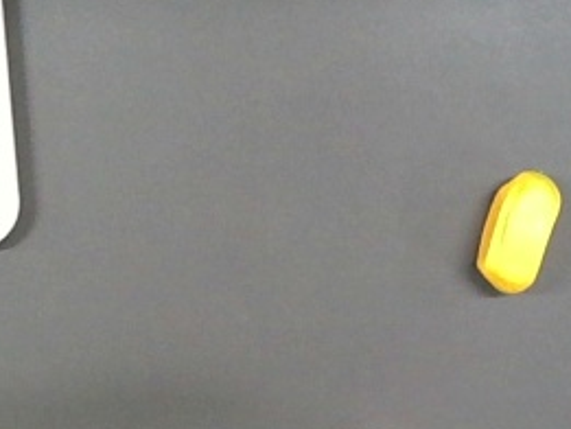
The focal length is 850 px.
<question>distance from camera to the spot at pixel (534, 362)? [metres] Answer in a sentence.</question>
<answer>The picture puts the spot at pixel (534, 362) at a depth of 0.598 metres.</answer>
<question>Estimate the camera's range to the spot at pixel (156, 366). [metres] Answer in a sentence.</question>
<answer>From the viewpoint of this photo, the spot at pixel (156, 366) is 0.612 metres away.</answer>
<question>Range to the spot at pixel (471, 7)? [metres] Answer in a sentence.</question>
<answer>The distance from the camera to the spot at pixel (471, 7) is 0.580 metres.</answer>
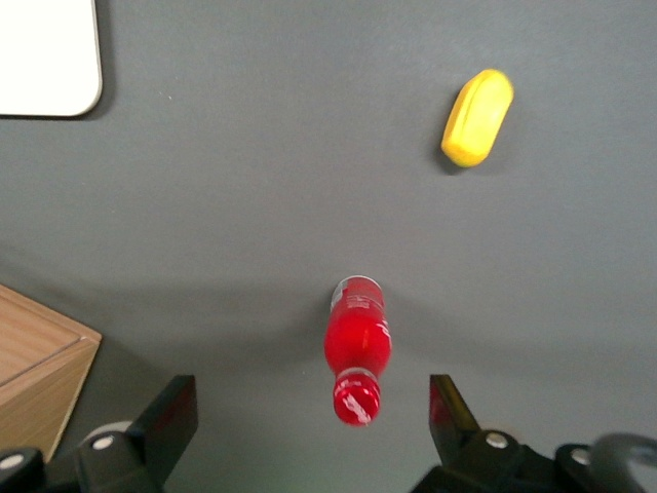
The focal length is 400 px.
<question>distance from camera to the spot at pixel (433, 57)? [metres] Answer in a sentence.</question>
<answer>The picture puts the spot at pixel (433, 57) at a depth of 0.356 metres.</answer>
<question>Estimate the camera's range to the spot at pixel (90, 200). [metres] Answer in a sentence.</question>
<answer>From the viewpoint of this photo, the spot at pixel (90, 200) is 0.390 metres away.</answer>
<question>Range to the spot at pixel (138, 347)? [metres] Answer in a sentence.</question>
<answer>The distance from the camera to the spot at pixel (138, 347) is 0.417 metres.</answer>
